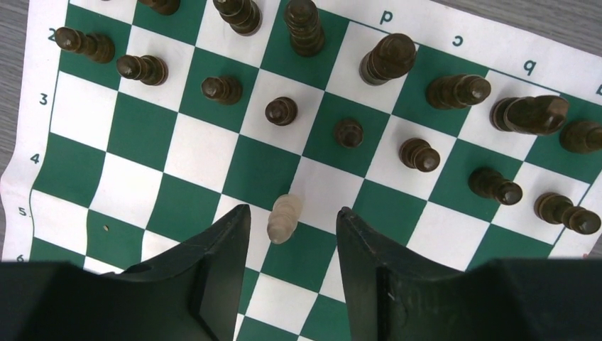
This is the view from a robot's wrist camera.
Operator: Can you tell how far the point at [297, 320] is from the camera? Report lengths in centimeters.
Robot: 19.2
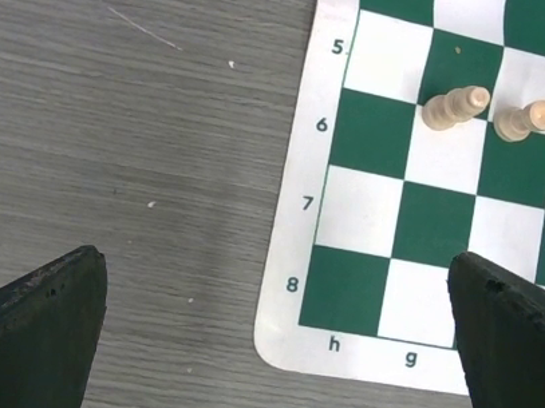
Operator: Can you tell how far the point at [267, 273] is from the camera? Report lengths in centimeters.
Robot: 25.9
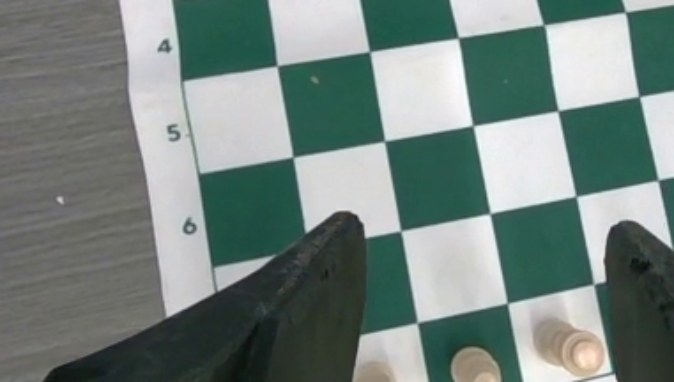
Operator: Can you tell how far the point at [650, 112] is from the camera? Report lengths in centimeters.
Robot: 30.9
